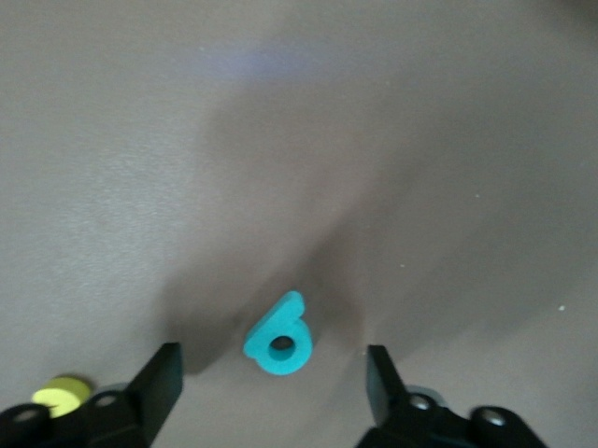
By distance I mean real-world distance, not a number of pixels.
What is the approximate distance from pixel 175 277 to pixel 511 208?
14.0cm

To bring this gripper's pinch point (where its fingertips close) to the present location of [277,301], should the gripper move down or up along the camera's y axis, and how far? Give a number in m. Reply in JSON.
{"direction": "up", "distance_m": 0.028}

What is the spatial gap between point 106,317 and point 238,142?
0.299 feet

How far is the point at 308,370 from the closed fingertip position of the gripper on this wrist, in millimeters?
16

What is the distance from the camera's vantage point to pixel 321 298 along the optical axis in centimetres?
15.1

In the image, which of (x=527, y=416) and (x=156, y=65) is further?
(x=527, y=416)

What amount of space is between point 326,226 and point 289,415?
0.291ft

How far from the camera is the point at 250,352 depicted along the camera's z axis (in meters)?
0.148

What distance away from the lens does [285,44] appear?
130 mm

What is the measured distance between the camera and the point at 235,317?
0.496 ft

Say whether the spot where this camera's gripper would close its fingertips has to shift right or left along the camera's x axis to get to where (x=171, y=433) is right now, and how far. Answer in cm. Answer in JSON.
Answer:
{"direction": "left", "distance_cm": 4.8}

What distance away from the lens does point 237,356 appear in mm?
155

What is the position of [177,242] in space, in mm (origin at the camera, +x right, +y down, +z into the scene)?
(-49, 7, 143)

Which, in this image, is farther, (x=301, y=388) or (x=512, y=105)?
(x=301, y=388)

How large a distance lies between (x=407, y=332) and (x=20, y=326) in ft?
0.533

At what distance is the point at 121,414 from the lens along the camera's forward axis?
0.337 ft

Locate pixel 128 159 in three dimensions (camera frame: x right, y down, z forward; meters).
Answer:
(-0.065, -0.025, 0.136)

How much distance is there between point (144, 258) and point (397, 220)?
0.337 ft

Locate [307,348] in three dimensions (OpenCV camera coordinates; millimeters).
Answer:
(3, 51, 149)

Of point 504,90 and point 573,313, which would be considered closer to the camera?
point 504,90

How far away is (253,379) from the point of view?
15.8 centimetres

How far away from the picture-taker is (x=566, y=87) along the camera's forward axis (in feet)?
0.450

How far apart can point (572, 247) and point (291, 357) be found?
0.127 meters

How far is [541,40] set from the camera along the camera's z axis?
5.25 inches

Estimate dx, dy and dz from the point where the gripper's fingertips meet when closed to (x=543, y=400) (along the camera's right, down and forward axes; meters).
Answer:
(0.123, 0.022, 0.003)
